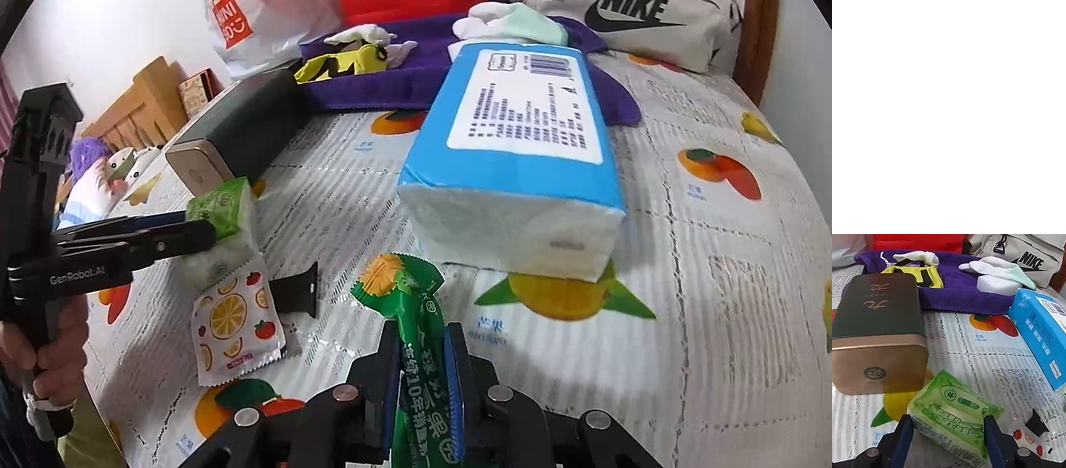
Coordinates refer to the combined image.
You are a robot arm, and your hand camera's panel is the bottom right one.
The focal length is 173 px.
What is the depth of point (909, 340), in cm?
11.3
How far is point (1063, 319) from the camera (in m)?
0.207
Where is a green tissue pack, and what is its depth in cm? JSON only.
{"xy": [955, 417], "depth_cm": 11.8}
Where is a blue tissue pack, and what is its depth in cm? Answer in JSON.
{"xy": [1051, 333], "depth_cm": 18.9}
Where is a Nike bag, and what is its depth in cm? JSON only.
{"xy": [1017, 253], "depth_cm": 36.0}
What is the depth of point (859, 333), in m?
0.106
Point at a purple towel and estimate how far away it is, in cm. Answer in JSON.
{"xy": [964, 292], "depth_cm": 21.8}
